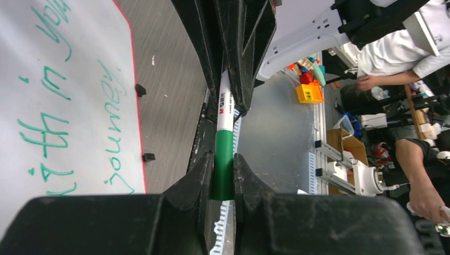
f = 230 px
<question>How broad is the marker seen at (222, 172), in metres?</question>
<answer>0.011 m</answer>
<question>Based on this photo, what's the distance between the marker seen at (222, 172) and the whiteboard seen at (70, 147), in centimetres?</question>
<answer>19.7 cm</answer>
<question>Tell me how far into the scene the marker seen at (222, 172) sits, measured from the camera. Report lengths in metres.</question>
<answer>0.130 m</answer>
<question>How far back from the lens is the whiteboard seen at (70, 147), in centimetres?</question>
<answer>24.2 cm</answer>
